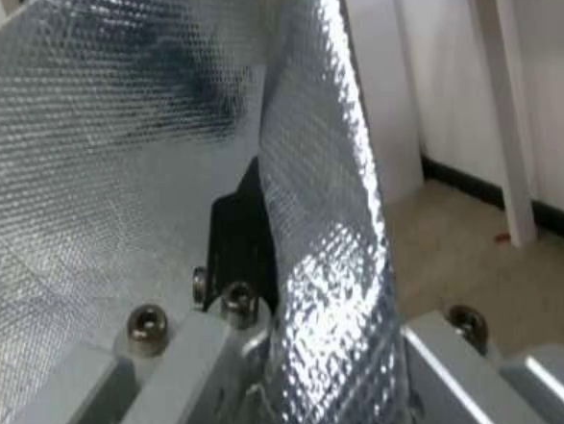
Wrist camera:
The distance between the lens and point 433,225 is 1.39 m.
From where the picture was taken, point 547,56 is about 1.03 m away.
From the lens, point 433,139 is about 1.53 m away.
